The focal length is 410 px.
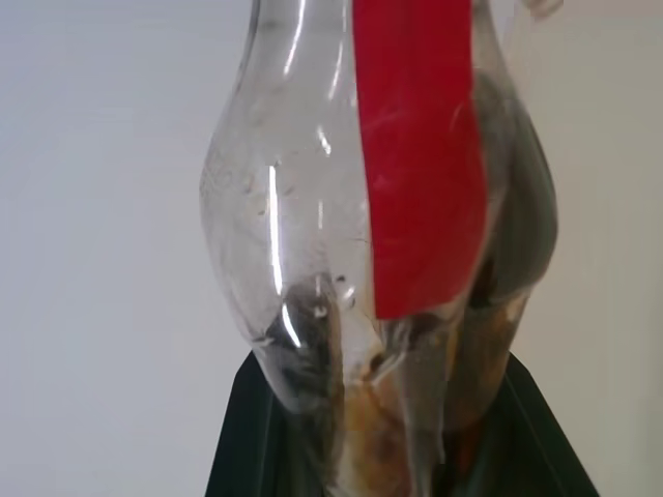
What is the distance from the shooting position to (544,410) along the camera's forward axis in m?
0.07

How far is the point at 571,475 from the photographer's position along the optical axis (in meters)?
0.06

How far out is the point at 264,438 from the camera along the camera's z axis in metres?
0.06

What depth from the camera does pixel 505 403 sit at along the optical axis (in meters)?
0.07

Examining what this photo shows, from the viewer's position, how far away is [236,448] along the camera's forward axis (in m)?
0.06

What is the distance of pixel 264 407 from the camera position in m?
0.06

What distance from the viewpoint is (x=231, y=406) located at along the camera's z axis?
0.07 metres

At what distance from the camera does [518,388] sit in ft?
0.23
